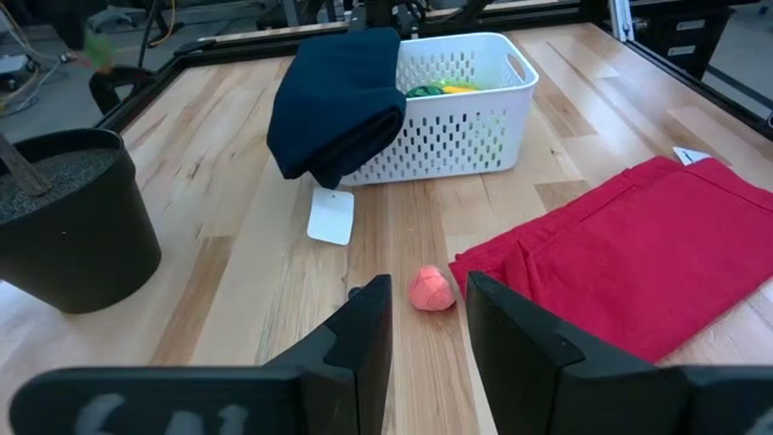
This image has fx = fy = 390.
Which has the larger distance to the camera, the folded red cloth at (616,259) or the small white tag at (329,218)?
The small white tag.
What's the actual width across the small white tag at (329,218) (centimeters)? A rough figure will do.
About 4 cm, judging by the image.
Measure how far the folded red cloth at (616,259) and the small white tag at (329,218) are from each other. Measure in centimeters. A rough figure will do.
roughly 22 cm
